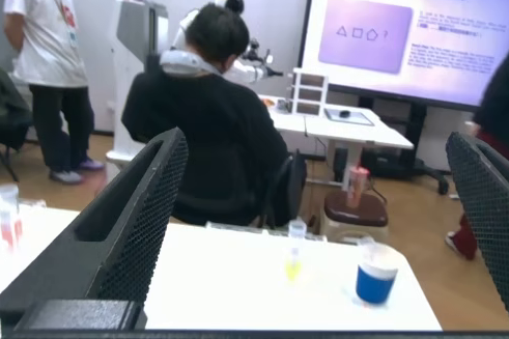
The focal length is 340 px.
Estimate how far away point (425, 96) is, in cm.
313.6
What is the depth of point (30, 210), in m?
0.75
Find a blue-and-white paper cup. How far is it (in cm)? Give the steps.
Location: (378, 262)
Edges: (368, 302), (382, 245)
Apparent size = √((382 - 368)² + (302 - 245)²) = 59 px
Actual size ≈ 10.4 cm
Distance from the camera = focal length × actual size / apparent size = 340 × 10.4 / 59 = 59.9 cm
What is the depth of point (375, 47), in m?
2.97
